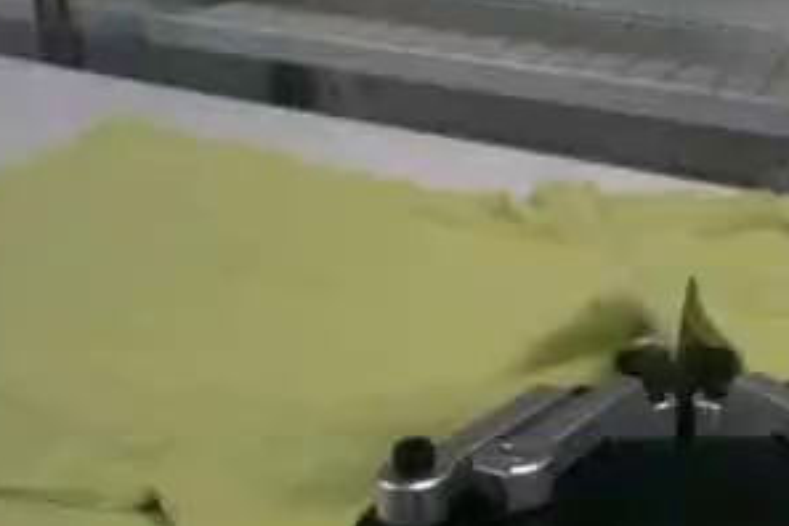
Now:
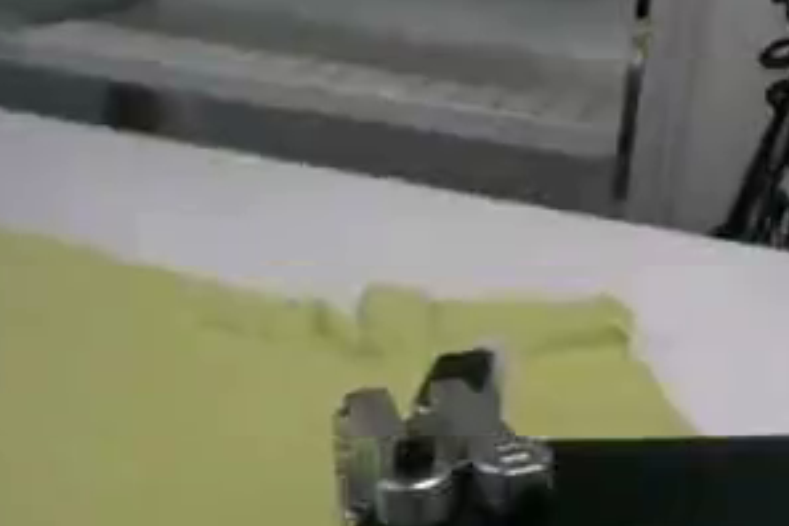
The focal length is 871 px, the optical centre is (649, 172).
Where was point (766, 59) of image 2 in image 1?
out of view
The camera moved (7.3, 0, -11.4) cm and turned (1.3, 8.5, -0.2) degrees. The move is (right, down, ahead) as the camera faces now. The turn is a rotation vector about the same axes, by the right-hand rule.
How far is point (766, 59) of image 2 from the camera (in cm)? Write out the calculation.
Same point in image 1: out of view, so can't triangulate
Estimated depth ~ 136.9 cm
